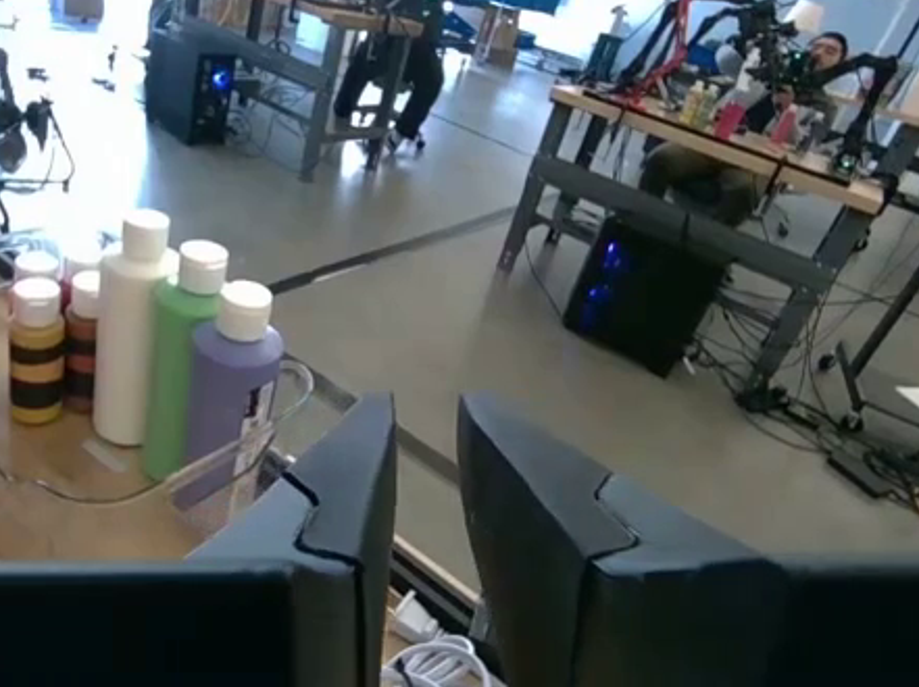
gripper tip distance to the tall teal bottle at x=186, y=300:
30.1 centimeters
L/R of the white cap at x=246, y=296 w.r.t. gripper:
left
the white-capped bottle at x=140, y=263 lateral offset:
left 15.3 centimeters
